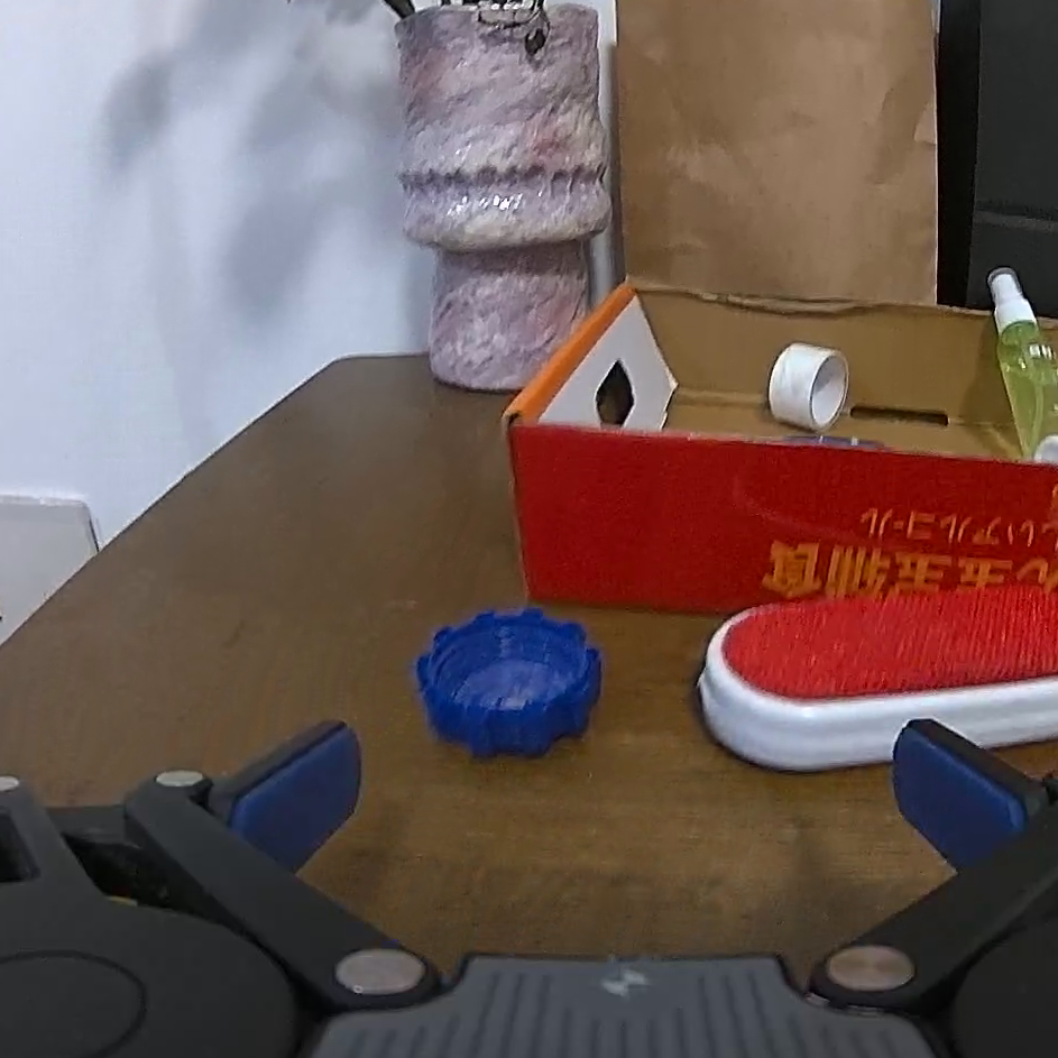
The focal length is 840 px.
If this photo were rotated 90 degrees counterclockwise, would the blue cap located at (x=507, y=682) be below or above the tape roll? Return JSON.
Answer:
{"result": "below"}
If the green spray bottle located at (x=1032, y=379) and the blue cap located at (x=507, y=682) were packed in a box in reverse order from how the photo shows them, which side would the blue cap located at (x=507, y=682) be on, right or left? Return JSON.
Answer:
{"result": "right"}
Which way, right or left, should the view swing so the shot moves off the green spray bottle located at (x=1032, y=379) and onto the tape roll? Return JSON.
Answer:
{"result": "left"}
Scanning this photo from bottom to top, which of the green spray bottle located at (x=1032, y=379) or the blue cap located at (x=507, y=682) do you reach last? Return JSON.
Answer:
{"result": "the green spray bottle"}
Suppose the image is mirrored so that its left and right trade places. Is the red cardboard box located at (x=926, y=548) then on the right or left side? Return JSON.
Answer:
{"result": "left"}
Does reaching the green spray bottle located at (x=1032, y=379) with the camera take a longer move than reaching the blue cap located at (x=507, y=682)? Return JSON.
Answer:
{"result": "yes"}
